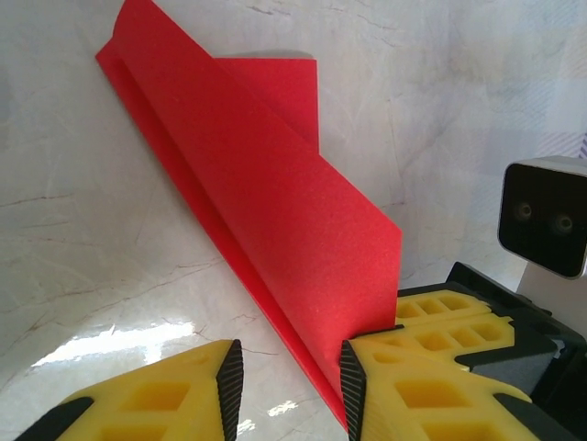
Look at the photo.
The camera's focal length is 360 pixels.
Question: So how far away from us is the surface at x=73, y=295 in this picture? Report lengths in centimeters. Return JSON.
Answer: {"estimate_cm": 9.4}

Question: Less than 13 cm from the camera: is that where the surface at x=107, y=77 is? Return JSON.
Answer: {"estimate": true}

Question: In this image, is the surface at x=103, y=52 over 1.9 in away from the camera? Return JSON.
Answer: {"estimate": true}

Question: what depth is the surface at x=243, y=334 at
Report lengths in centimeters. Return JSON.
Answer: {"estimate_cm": 13.9}

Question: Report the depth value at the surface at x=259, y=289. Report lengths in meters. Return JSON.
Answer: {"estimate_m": 0.127}

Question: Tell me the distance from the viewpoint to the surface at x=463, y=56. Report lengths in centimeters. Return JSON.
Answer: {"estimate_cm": 21.1}

